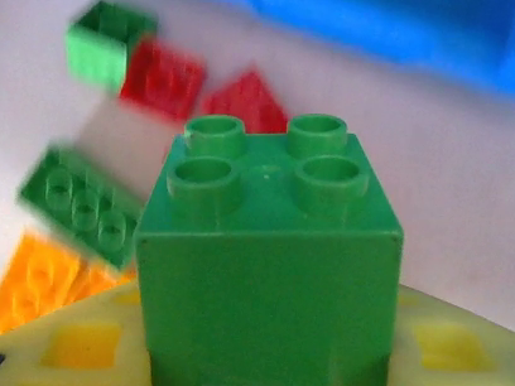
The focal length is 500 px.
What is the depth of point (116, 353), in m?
0.067
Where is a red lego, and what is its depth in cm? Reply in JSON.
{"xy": [165, 78], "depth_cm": 23.1}
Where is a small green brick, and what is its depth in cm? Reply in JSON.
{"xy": [104, 38], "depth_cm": 23.0}
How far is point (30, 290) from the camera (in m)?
0.236
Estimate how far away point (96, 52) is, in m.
0.226
